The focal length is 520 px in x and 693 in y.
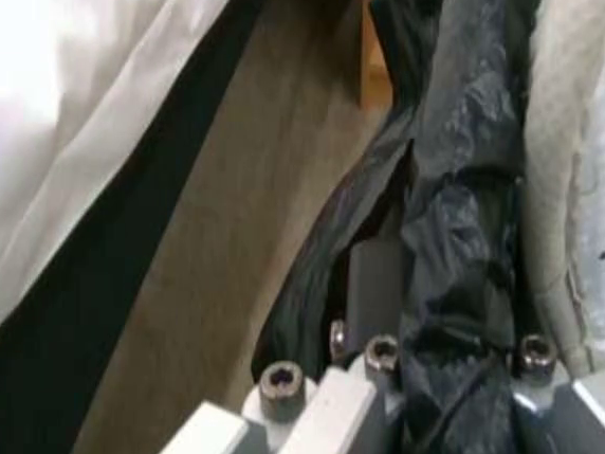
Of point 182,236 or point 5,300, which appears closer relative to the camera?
point 5,300

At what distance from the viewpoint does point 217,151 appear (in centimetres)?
78.9

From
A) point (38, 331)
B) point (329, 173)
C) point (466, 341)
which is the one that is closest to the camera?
point (466, 341)

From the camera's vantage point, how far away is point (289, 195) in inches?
29.26

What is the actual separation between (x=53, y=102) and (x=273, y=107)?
0.632m

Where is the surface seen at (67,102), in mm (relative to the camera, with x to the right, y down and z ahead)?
(-91, -37, 217)

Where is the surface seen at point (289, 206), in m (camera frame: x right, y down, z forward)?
(-0.016, -0.021, 0.735)

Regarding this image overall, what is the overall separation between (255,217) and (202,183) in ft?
0.298

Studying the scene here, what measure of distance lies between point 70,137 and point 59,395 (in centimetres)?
21.4

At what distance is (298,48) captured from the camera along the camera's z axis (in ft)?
2.963

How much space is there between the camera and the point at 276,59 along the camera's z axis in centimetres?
88.8

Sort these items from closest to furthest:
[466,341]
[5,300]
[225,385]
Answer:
[466,341] → [5,300] → [225,385]

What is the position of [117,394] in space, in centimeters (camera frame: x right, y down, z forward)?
(-20.4, 14.1, 61.3)

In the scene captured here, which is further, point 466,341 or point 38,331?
point 38,331

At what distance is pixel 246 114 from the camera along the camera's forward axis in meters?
0.824

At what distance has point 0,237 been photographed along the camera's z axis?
0.199 meters

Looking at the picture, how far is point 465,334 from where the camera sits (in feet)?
0.303

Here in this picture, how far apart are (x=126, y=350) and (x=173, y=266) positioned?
98 mm

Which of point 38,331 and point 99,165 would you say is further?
point 38,331

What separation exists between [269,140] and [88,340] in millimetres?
436

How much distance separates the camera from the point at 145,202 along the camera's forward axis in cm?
46.6

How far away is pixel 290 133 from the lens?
2.631 feet

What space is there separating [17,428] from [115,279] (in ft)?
0.362
